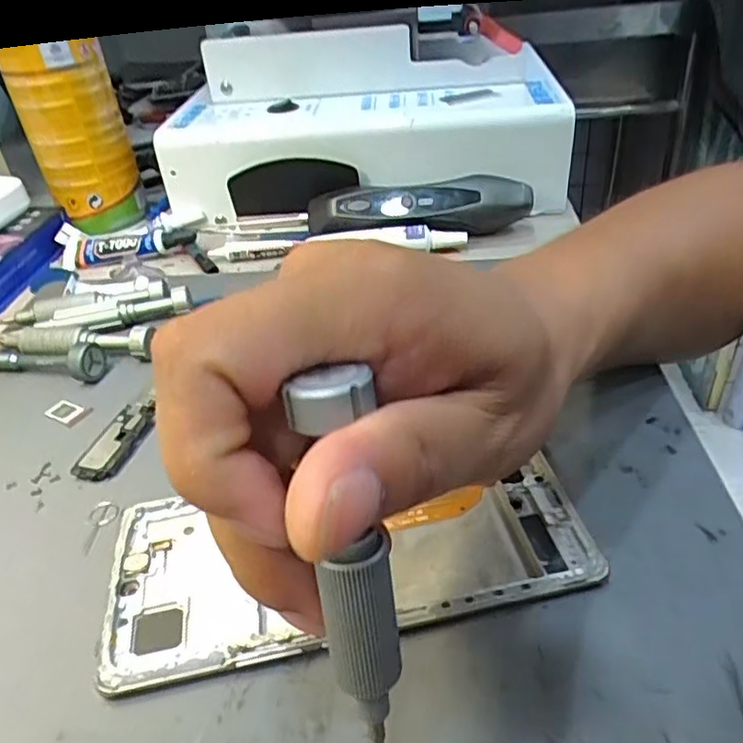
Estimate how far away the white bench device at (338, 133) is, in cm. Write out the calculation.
Opposite edges: (155, 133), (574, 125)
True size parallel to the image plane ≈ 29.9 cm
Size in the image = √((574 − 155)² + (133 − 125)²) = 419 px
Focal length ≈ 630 px
Depth = focal length × true size ÷ size in the image = 630 × 29.9 ÷ 419 = 45.0 cm
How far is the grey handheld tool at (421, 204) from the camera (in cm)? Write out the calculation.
Opposite edges: (308, 206), (532, 206)
True size parallel to the image plane ≈ 14.2 cm
Size in the image = 532 − 308 = 224 px
Depth = focal length × true size ÷ size in the image = 630 × 14.2 ÷ 224 = 39.9 cm
